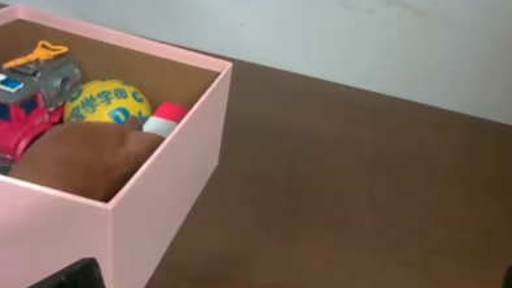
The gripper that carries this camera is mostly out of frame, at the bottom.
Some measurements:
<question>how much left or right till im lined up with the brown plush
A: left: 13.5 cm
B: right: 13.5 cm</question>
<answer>A</answer>
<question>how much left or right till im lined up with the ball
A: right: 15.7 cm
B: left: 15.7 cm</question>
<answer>B</answer>
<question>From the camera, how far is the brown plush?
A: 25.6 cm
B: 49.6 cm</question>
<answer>A</answer>
